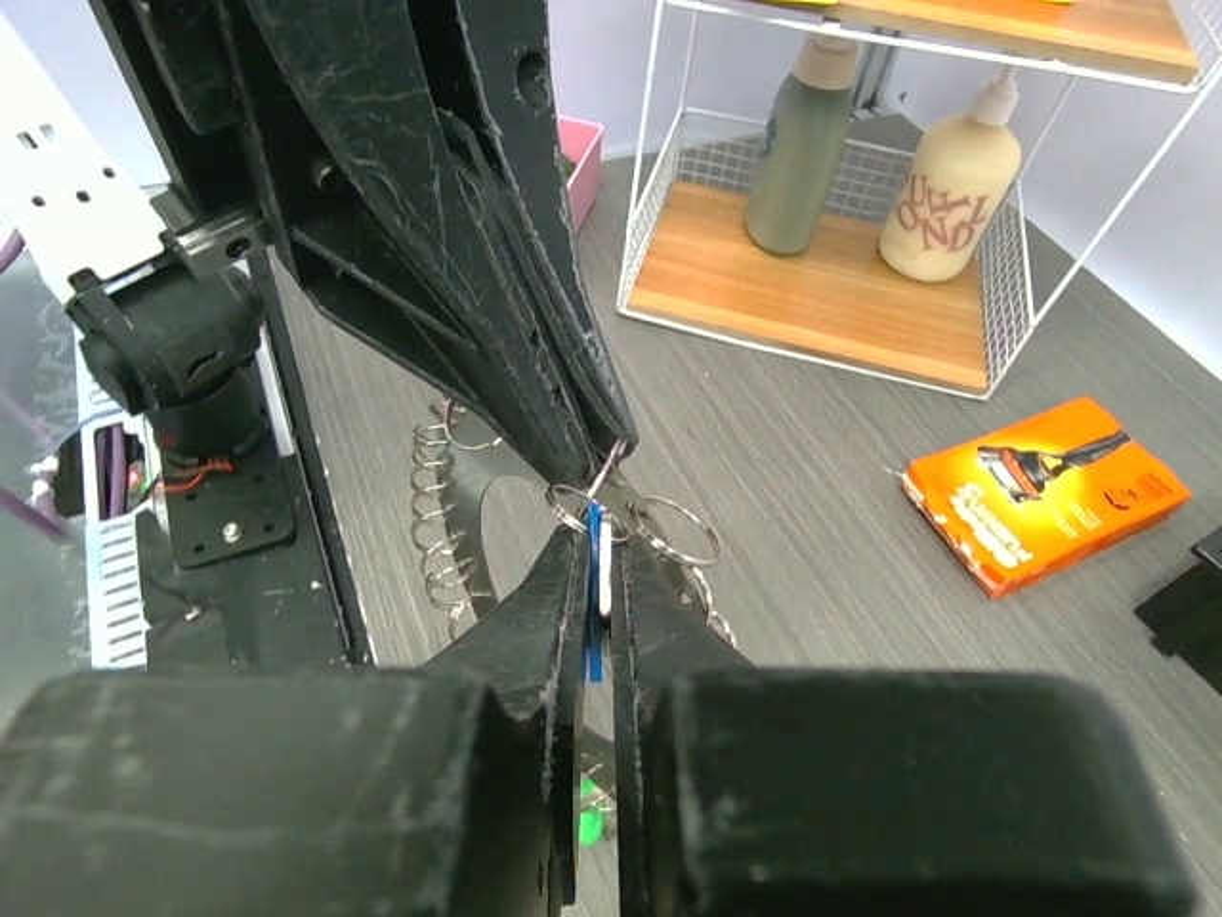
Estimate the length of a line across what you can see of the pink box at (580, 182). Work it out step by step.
Actual span ≈ 8.7 cm
Opposite edges: (580, 121), (580, 224)
Apparent span = 224 − 121 = 103 px
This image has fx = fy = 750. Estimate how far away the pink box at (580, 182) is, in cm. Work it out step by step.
Distance from the camera = focal length × actual span / apparent span = 750 × 8.7 / 103 = 63.3 cm
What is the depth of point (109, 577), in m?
0.435
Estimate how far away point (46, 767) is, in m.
0.031
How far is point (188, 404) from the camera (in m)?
0.435
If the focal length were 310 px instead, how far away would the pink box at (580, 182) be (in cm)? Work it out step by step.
Distance from the camera = focal length × actual span / apparent span = 310 × 8.7 / 103 = 26.2 cm
